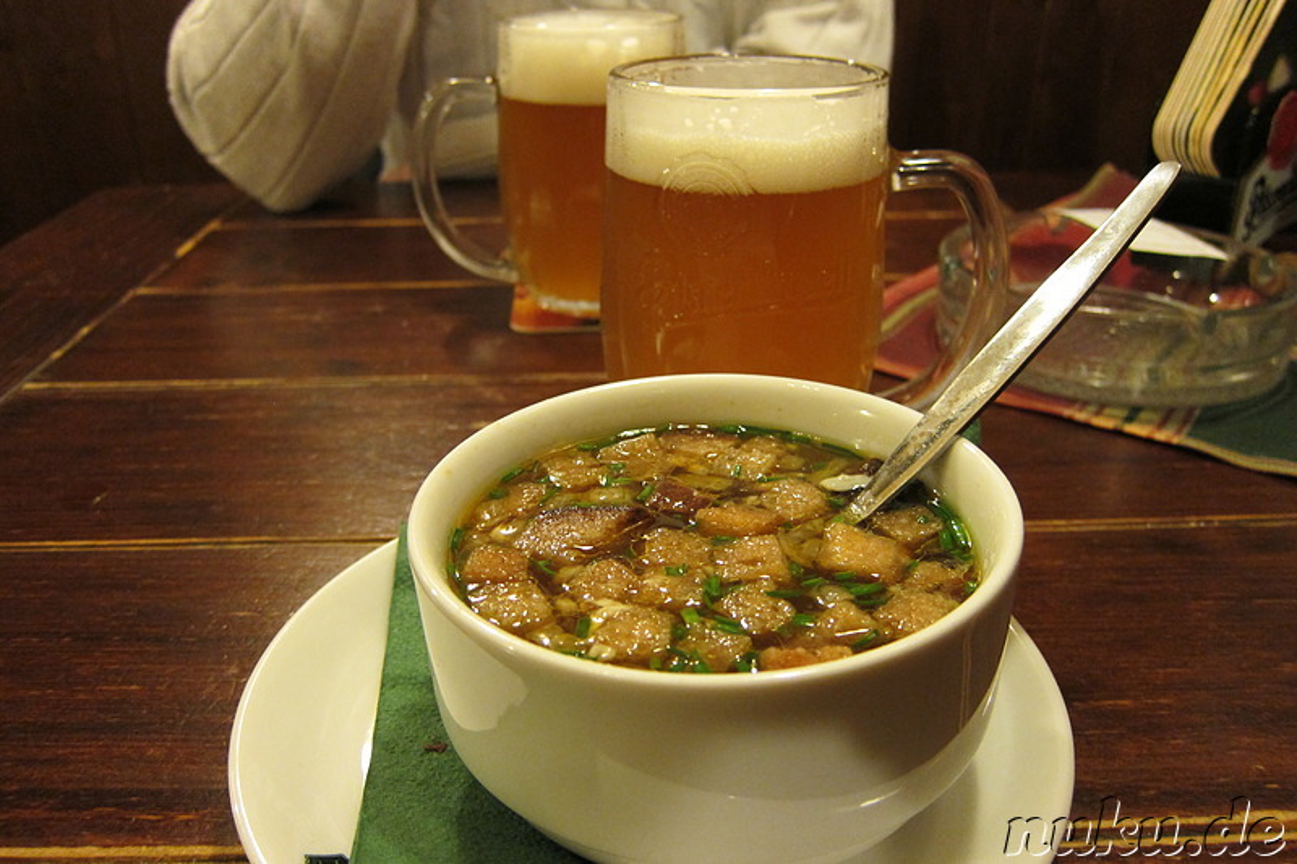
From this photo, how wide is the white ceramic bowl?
105 mm
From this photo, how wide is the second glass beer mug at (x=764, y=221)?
119 mm
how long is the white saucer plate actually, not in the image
178 mm
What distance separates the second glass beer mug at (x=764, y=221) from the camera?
455 mm
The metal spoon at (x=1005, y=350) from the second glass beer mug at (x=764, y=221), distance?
110 mm
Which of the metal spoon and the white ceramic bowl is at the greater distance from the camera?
the metal spoon
